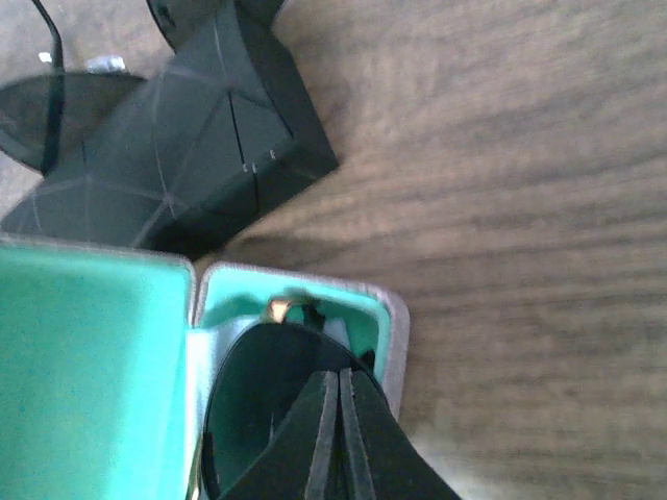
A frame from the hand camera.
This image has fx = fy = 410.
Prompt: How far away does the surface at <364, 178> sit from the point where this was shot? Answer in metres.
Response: 0.127 metres

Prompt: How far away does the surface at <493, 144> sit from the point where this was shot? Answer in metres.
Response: 0.110 metres

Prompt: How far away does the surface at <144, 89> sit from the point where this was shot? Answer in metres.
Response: 0.130 metres

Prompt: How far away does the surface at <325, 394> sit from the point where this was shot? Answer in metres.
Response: 0.080 metres

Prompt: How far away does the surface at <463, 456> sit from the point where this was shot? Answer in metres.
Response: 0.105 metres

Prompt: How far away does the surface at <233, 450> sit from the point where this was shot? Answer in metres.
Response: 0.112 metres

